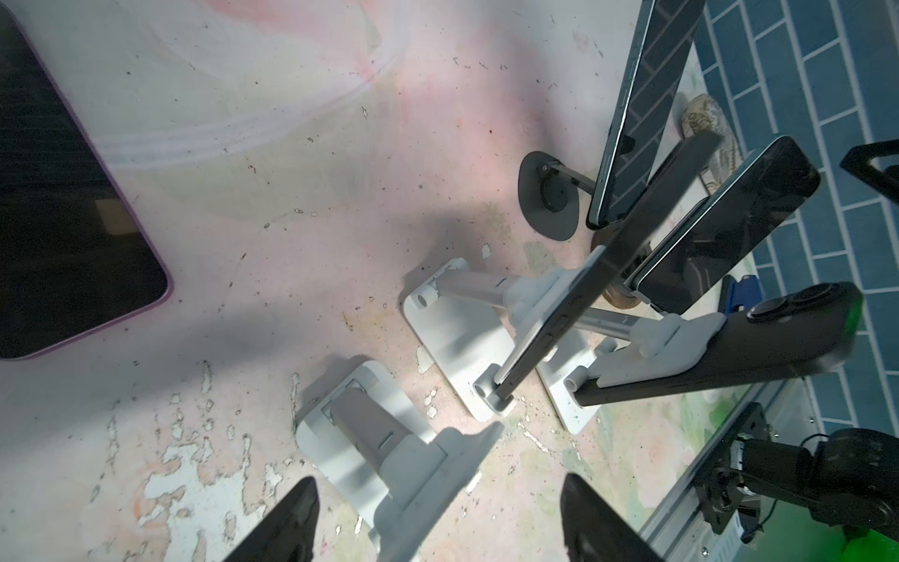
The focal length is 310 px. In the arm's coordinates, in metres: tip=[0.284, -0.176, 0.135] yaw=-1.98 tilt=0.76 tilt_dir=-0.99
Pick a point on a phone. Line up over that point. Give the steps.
Phone: at (775, 180)
Spot straight below the gripper: (384, 452)
Offset right in the picture ≈ 0.307 m
Offset up in the picture ≈ 0.168 m
Picture right, in the arm's axes = (cos(yaw), sin(yaw)) = (cos(-1.98), sin(-1.98)) = (-0.398, -0.917)
Picture up, in the arm's axes = (-sin(yaw), cos(yaw)) = (0.917, -0.398)
Move = offset right * picture right + offset up * picture up = 0.307 * (-0.398, -0.917) + 0.168 * (0.917, -0.398) = (0.032, -0.348) m
Target = tip + move = (0.284, -0.176) + (0.032, -0.348) = (0.316, -0.524) m
Length of the move = sqrt(0.032^2 + (-0.348)^2) = 0.349 m
Lined up before the move (within 0.02 m)? 0.349 >= 0.02, so no
